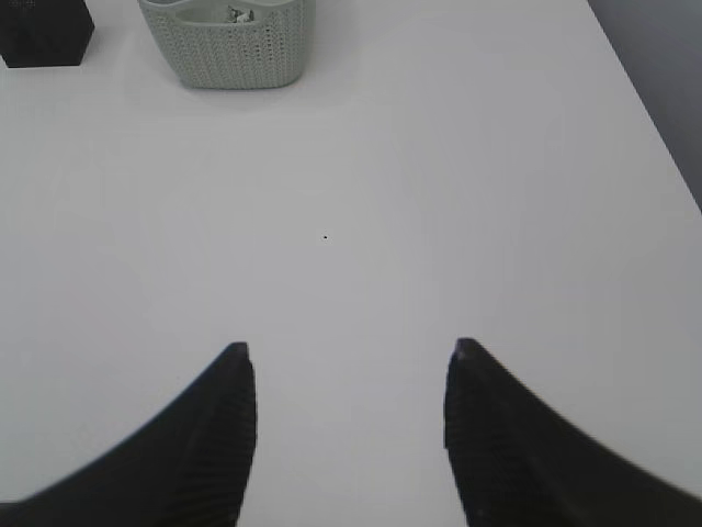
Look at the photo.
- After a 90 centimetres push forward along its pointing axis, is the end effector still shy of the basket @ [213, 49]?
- No
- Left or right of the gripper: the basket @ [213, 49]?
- Aligning the TCP with the basket @ [213, 49] requires a shift to the left.
